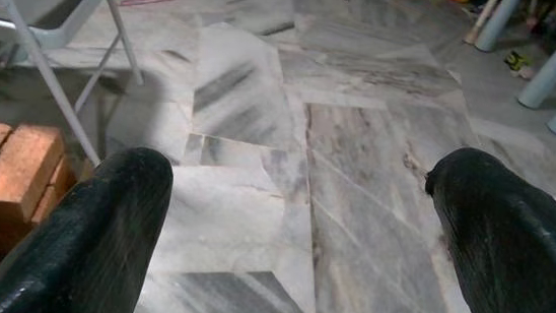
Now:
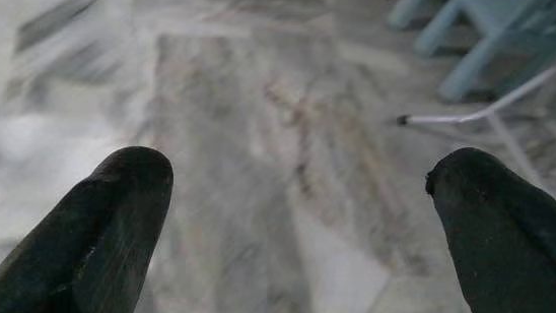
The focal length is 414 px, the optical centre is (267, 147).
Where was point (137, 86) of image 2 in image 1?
[291, 148]
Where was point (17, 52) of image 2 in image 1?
[194, 112]
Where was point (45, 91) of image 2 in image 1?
[217, 147]
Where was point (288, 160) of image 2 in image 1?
[431, 228]
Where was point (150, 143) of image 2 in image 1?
[306, 199]
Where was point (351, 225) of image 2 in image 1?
hidden
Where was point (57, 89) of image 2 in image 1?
[226, 146]
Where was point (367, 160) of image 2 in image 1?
hidden
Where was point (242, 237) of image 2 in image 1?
[394, 298]
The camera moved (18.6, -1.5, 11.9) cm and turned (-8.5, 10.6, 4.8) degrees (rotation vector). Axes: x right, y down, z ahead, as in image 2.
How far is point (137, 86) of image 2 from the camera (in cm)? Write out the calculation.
Match in image 1: (291, 148)
Lens distortion: small
With the camera's turn undone = (291, 148) rotated by (8.5, -10.6, -4.8) degrees = (211, 87)
Disparity in x = 211 - 137 = 74 px
Pixels from centre = 211 - 267 = -56 px
Depth = (focal length * move right - pixels from centre * move ahead) / disparity = (414 * 18.6 - (-56) * 11.9) / 74 = (7700.4 - (-666.4)) / 74 = 8366.8 / 74 = 113.1 cm
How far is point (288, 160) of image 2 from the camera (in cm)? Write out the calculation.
Match in image 1: (431, 228)
Lens distortion: small
With the camera's turn undone = (431, 228) rotated by (8.5, -10.6, -4.8) degrees = (349, 153)
Disparity in x = 349 - 288 = 61 px
Pixels from centre = 349 - 267 = 82 px
Depth = (focal length * move right - pixels from centre * move ahead) / disparity = (414 * 18.6 - 82 * 11.9) / 61 = (7700.4 - 975.8) / 61 = 6724.6 / 61 = 110.2 cm
